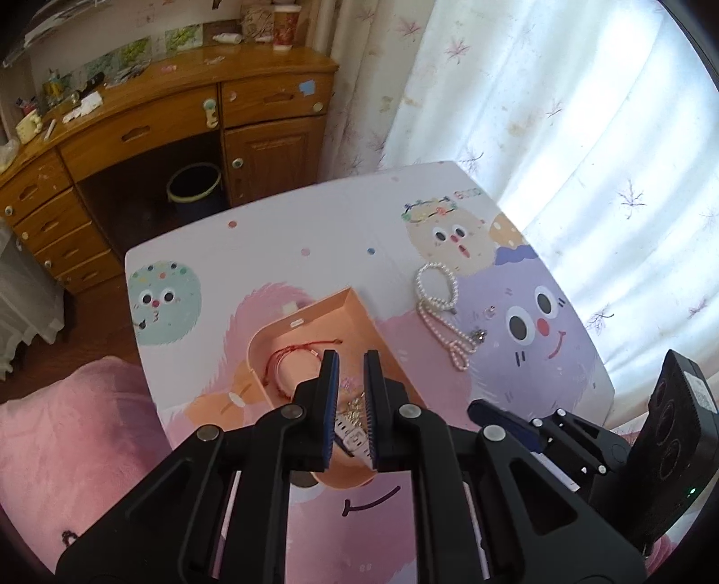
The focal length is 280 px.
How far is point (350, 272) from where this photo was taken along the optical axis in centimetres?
36.5

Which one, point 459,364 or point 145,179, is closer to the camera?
point 459,364

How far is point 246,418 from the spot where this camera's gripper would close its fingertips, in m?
0.197

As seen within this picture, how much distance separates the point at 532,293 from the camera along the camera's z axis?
0.423 metres

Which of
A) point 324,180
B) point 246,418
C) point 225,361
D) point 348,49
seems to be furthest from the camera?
point 324,180

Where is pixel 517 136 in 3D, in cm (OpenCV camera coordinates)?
(31.1, -27.6, 40.1)

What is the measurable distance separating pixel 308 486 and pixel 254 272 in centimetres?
26.2

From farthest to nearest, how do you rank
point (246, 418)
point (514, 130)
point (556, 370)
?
point (514, 130)
point (556, 370)
point (246, 418)

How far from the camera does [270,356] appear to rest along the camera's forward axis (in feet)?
0.928

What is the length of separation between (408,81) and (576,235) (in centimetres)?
46.2

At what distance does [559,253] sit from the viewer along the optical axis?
0.434 m

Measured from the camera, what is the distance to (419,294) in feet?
1.215

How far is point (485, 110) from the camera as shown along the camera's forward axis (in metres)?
0.440

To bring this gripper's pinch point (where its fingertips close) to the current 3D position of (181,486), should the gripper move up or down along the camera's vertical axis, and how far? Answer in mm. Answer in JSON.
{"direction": "down", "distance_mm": 19}

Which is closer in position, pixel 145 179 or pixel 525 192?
pixel 525 192

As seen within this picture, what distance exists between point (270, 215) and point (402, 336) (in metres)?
0.252

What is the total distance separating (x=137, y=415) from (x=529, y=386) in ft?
2.249

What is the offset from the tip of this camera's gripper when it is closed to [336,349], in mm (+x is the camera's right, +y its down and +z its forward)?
(-18, 42, 176)

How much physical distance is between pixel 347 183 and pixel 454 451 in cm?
44.6

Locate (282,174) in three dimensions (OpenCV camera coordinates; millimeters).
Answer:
(-251, -389, 916)

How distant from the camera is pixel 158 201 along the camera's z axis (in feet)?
2.911

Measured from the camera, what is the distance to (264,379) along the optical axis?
0.270 m

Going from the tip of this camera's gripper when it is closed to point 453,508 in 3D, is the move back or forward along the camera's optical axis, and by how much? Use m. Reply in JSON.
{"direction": "back", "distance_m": 0.089}

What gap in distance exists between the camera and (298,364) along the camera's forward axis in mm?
289

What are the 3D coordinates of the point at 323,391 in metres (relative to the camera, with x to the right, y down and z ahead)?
(-0.010, 0.038, 0.089)

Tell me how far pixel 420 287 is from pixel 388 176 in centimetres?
23.5

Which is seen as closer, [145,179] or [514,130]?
[514,130]
